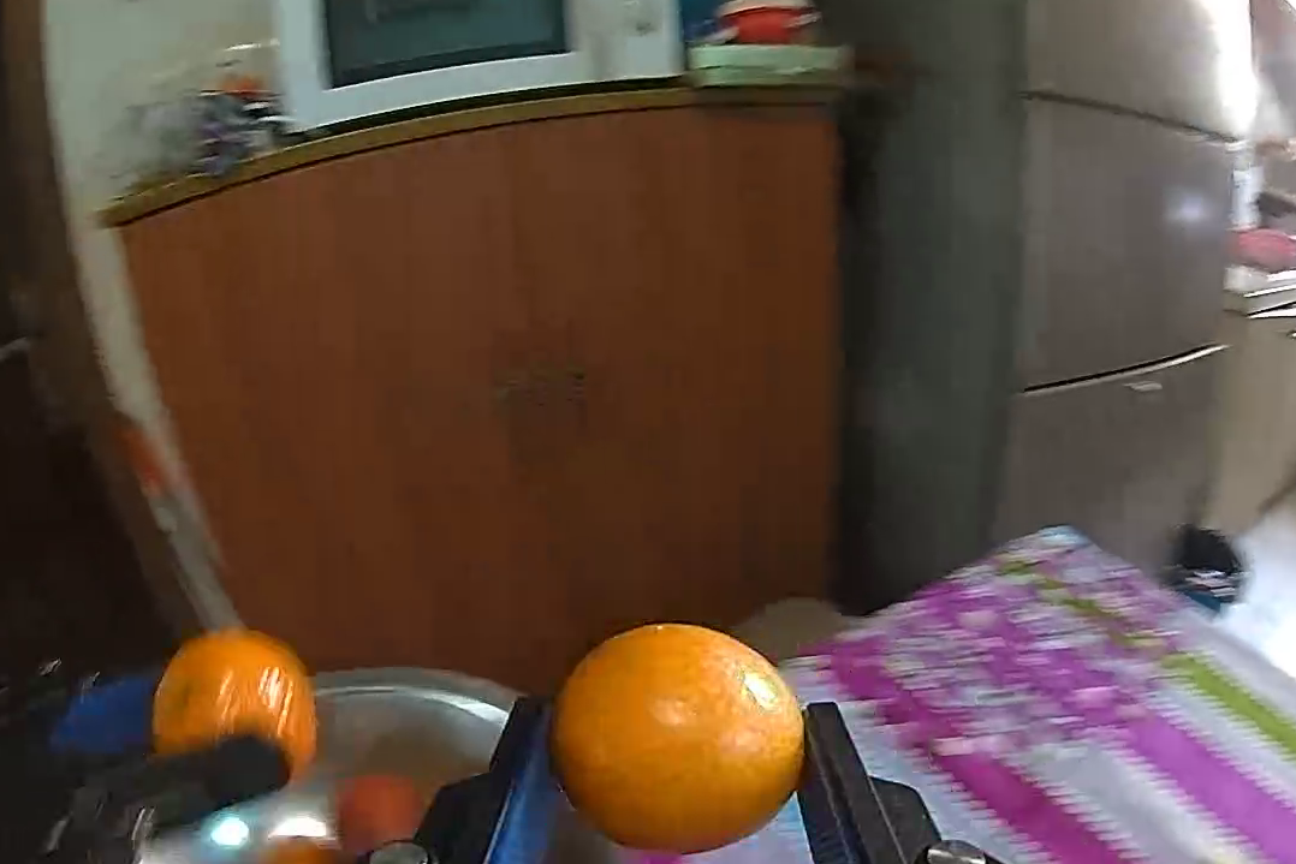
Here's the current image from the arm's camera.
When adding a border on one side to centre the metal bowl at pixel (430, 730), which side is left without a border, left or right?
Right.
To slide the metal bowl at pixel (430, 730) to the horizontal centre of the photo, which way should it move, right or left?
Right.
